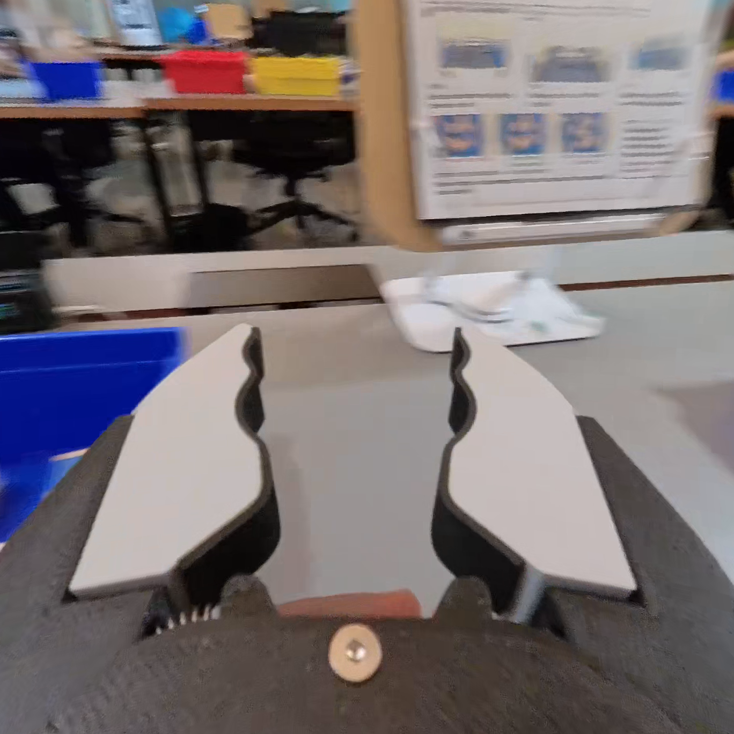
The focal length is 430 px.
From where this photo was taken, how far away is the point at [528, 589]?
~6.4 centimetres
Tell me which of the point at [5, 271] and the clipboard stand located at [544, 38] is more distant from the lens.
the point at [5, 271]
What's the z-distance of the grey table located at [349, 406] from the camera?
~39.7 centimetres
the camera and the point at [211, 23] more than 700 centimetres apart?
no
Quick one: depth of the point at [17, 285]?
~44.0 centimetres
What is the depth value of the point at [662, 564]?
~6.5 centimetres
